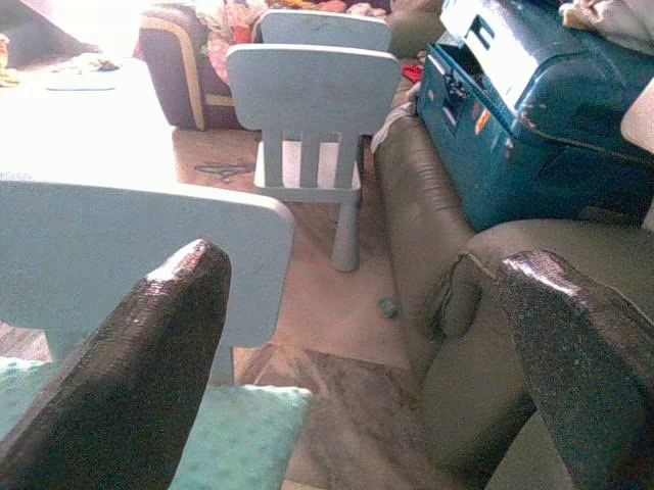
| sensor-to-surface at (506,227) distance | 563 mm |
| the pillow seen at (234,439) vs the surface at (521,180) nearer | The pillow seen at (234,439) |
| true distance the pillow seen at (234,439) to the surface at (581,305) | 421 mm |
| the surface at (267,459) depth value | 410 mm |
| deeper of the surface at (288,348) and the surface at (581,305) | The surface at (288,348) |
